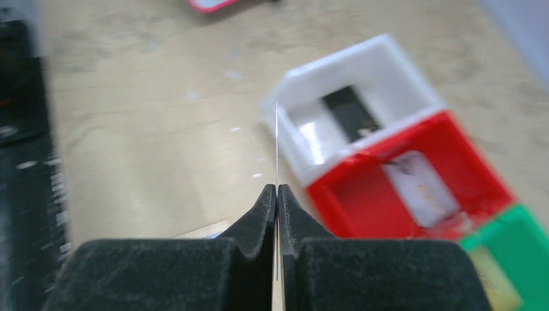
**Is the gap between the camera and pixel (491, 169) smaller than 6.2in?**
no

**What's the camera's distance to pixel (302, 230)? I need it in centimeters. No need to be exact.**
8cm

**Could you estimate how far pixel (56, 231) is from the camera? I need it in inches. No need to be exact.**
13in

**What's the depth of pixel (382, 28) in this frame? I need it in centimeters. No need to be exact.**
46cm

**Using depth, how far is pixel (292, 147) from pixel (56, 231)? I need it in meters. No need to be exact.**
0.29m

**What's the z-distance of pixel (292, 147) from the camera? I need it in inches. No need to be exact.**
13in

